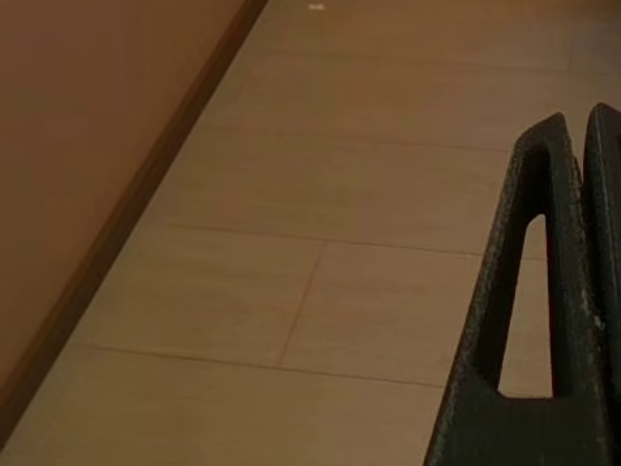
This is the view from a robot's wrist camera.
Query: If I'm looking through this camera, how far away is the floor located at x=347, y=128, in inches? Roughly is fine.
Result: approximately 52 inches
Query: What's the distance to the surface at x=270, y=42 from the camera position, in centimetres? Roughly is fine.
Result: approximately 149 centimetres
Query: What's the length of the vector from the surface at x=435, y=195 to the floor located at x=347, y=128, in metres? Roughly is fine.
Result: approximately 0.20 metres
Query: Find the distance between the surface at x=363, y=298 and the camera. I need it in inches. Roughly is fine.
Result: approximately 43 inches
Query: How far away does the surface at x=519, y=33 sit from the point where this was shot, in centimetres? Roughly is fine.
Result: approximately 141 centimetres
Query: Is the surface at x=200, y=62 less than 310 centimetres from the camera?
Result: yes
